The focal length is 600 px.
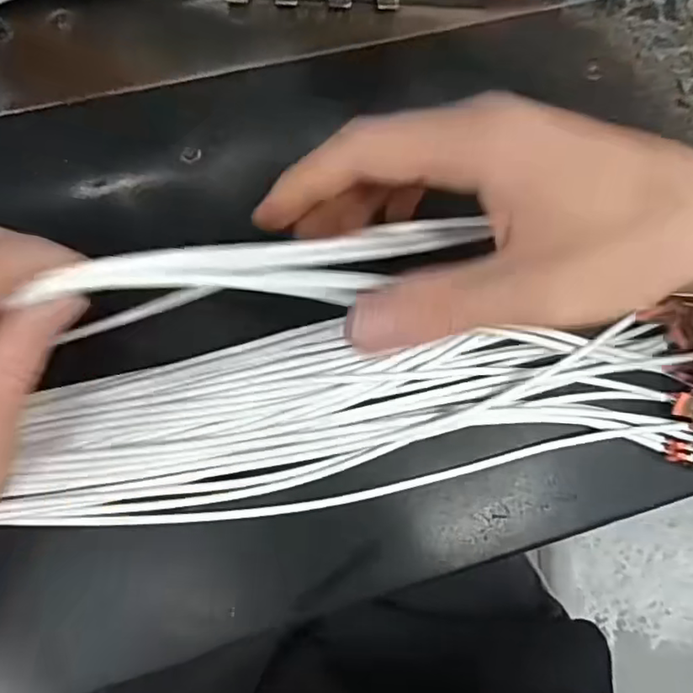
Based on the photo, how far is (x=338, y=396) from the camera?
272mm

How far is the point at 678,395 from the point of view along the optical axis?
0.903 ft

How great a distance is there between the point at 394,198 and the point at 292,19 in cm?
11.3

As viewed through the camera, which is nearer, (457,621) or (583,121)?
(583,121)

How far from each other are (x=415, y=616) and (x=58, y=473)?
332 millimetres

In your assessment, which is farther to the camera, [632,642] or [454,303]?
[632,642]

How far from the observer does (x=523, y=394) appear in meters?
0.276

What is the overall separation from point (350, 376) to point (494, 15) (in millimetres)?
205

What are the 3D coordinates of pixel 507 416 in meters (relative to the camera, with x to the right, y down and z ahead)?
(0.077, 0.033, 0.283)

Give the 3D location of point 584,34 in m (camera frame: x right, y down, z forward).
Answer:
(0.127, -0.166, 0.308)

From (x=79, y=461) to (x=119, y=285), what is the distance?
99mm

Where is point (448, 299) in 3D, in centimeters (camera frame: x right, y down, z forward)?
(3.1, -1.4, 17.9)

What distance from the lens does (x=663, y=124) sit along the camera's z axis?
0.998 ft

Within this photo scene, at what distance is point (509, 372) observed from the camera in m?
0.276

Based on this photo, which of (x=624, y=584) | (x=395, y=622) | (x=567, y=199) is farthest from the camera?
(x=624, y=584)

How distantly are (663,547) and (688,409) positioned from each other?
0.760m

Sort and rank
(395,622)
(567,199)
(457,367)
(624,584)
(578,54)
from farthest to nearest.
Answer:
(624,584)
(395,622)
(578,54)
(457,367)
(567,199)

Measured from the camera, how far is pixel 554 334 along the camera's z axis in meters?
0.263

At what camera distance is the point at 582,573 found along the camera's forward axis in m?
0.950

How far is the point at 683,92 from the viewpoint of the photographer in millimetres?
307

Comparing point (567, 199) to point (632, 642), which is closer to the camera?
point (567, 199)

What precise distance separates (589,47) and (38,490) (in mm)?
336

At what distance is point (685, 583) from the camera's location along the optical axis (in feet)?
2.957
